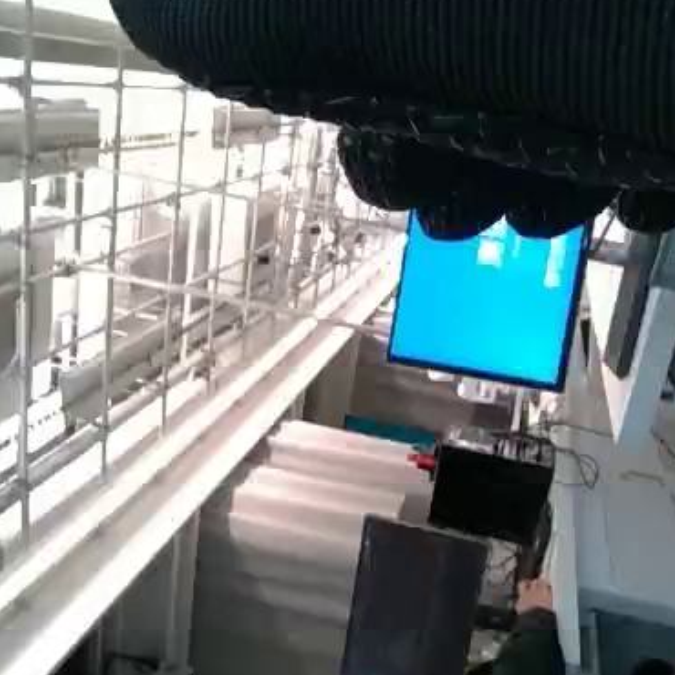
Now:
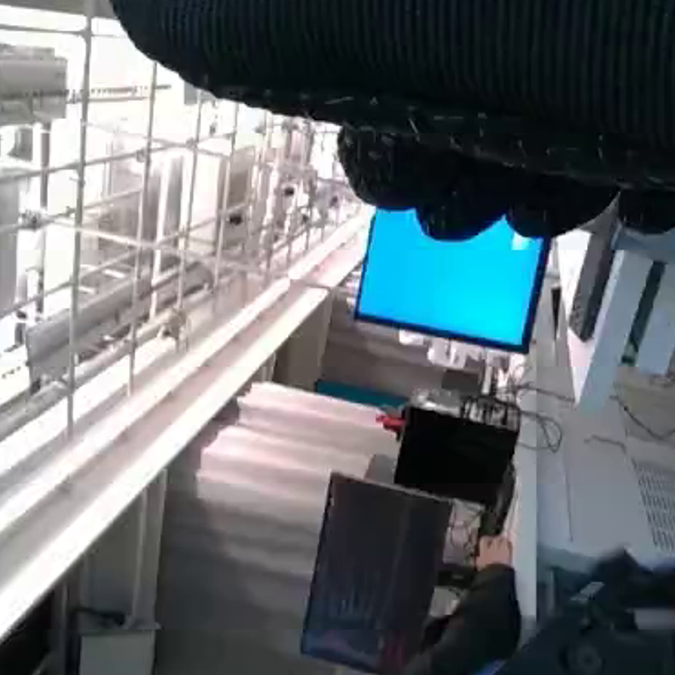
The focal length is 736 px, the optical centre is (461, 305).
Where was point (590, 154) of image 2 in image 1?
on the gripper
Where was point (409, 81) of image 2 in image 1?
on the gripper
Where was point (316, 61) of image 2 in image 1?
on the gripper
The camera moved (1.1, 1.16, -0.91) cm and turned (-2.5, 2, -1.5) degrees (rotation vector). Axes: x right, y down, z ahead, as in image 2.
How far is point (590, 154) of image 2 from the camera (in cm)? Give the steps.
In image 1: it moves with the camera, so can't triangulate
Estimated depth ≈ 6.8 cm
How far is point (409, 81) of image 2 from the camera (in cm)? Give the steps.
In image 1: it moves with the camera, so can't triangulate
Estimated depth ≈ 6.8 cm
